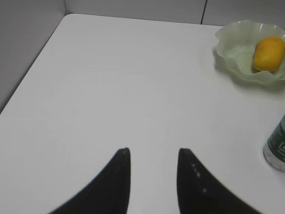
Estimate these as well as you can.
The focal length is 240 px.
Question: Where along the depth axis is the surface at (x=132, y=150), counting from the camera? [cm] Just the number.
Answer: 40.4

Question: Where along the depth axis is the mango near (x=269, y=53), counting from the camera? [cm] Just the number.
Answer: 51.9

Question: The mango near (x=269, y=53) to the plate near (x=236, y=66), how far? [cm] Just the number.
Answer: 8.7

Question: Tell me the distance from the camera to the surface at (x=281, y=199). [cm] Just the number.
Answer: 35.6

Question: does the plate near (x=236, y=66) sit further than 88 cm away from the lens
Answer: no

